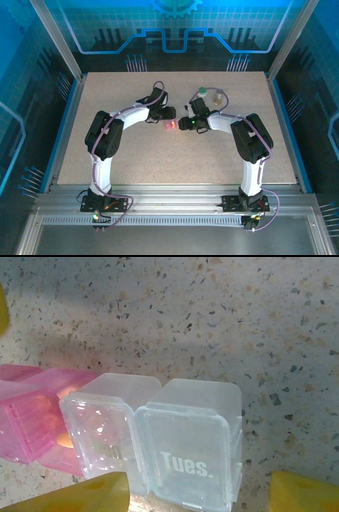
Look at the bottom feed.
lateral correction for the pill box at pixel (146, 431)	Left.
